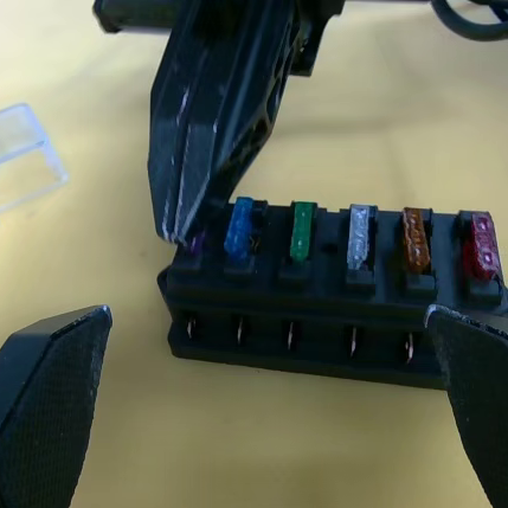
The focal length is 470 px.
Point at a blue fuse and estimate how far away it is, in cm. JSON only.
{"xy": [240, 224], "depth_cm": 12.8}
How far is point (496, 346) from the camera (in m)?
0.076
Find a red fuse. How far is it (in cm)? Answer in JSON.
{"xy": [415, 231], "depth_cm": 12.6}
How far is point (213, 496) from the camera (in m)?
0.121
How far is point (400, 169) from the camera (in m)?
0.190
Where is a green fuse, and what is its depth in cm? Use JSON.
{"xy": [303, 210], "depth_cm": 13.1}
